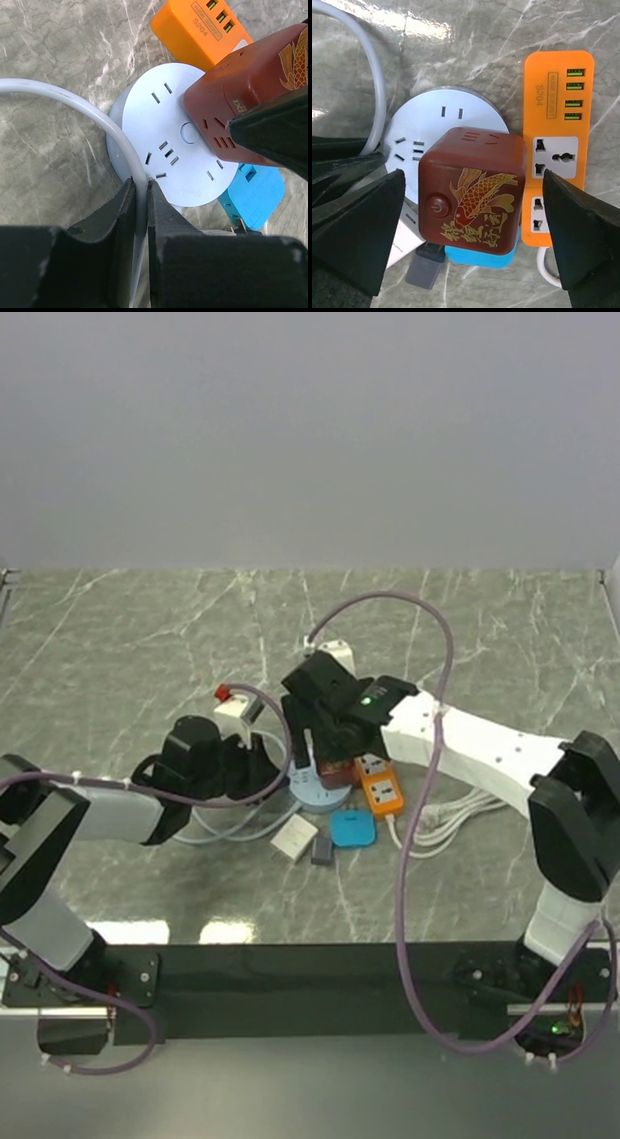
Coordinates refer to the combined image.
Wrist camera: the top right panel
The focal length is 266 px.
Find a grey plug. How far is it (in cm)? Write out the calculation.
Position in the image: (426, 267)
Endpoints: (412, 259), (439, 270)
Size in the image = √((439 - 412)² + (270 - 259)²) = 29 px
Actual size ≈ 2.6 cm
Depth = focal length · actual size / size in the image = 266 · 2.6 / 29 = 23.8 cm
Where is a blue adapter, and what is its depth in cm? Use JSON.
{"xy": [476, 257], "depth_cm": 24.6}
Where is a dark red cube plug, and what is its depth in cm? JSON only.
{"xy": [473, 186], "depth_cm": 13.5}
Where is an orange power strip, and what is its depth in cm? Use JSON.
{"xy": [557, 154], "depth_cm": 20.4}
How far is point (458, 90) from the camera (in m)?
0.193
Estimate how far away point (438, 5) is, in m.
0.202
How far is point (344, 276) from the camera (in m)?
0.087
